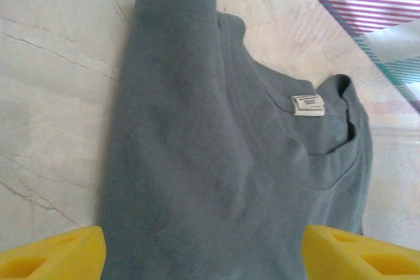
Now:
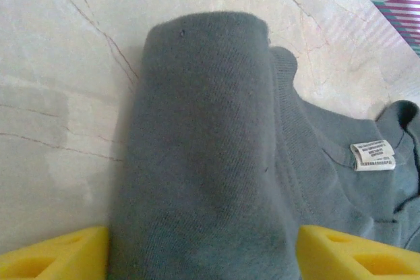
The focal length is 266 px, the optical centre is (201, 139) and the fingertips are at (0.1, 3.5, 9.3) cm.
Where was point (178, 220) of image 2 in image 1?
[156, 108]
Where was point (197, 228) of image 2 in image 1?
[168, 113]
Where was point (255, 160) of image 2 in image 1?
[205, 66]
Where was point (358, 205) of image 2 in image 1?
[293, 136]
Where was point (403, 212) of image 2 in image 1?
[334, 153]
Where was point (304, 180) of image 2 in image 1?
[250, 108]
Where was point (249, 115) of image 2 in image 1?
[202, 36]
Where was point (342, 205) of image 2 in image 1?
[280, 133]
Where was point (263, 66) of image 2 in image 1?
[211, 7]
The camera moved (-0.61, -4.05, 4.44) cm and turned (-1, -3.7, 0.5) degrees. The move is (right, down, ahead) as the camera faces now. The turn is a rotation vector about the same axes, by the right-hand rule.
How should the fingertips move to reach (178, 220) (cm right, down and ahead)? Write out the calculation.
Match in image 1: (156, 108)
Lens distortion: small
With the camera's turn undone = (156, 108) rotated by (1, 3.7, -0.5) degrees = (173, 104)
Shift in y = 104 - 220 = -116 px
Pixels from centre = 104 - 139 = -35 px
Depth = (focal length × move down - pixels from centre × move ahead) / shift = (266 × (-4.05) - (-35) × 4.44) / (-116) = (-1077.3 - (-155.4)) / (-116) = -921.9 / (-116) = 7.9 cm
Right of the camera = (x - centre x) × depth / focal length = (178 - 201) × 7.9 / 266 = -0.7 cm
Down from the camera = (y - centre y) × depth / focal length = (220 - 139) × 7.9 / 266 = 2.4 cm
From the fingertips = (right, down, depth) - fingertips = (-0.7, 2.4, 7.9) - (0.1, 3.5, 9.3) = (-0.8, -1.1, -1.4) cm
Between the fingers? maybe
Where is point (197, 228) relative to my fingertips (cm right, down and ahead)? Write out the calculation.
Match in image 1: (168, 113)
Lens distortion: small
With the camera's turn undone = (168, 113) rotated by (1, 3.7, -0.5) degrees = (185, 109)
Shift in y = 109 - 228 = -119 px
Pixels from centre = 109 - 139 = -30 px
Depth = (focal length × move down - pixels from centre × move ahead) / shift = (266 × (-4.05) - (-30) × 4.44) / (-119) = (-1077.3 - (-133.2)) / (-119) = -944.1 / (-119) = 7.9 cm
Right of the camera = (x - centre x) × depth / focal length = (197 - 201) × 7.9 / 266 = -0.1 cm
Down from the camera = (y - centre y) × depth / focal length = (228 - 139) × 7.9 / 266 = 2.6 cm
From the fingertips = (right, down, depth) - fingertips = (-0.1, 2.6, 7.9) - (0.1, 3.5, 9.3) = (-0.2, -0.9, -1.4) cm
Between the fingers? maybe
